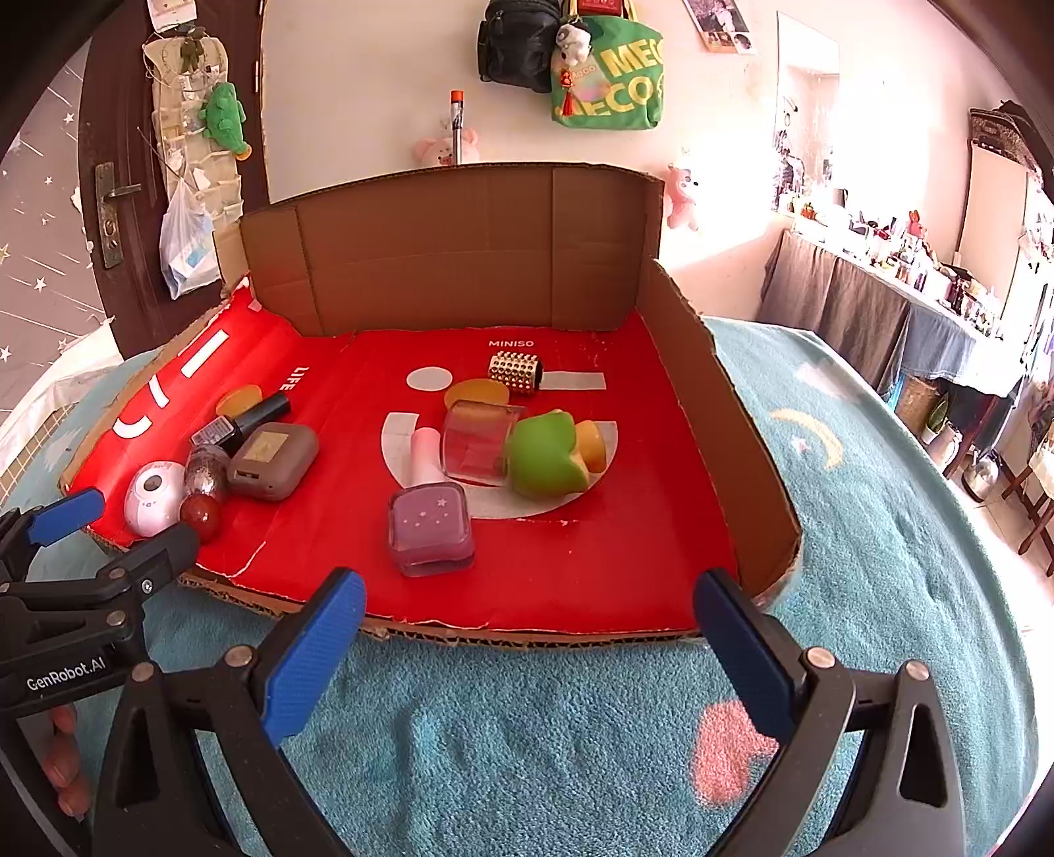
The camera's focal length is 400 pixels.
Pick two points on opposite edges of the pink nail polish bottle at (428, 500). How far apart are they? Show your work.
Physical size ≈ 3.4 cm
Opposite edges: (388, 507), (464, 494)
Size in the image = √((464 - 388)² + (507 - 494)²) = 77 px
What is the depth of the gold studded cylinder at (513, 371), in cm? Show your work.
Physical size ≈ 3.3 cm
Opposite edges: (488, 367), (541, 376)
Size in the image = √((541 - 488)² + (376 - 367)²) = 54 px
Depth = focal length · physical size / size in the image = 400 · 3.3 / 54 = 24.4 cm
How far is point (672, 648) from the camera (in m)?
0.14
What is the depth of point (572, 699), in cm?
12.7
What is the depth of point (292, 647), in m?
0.07
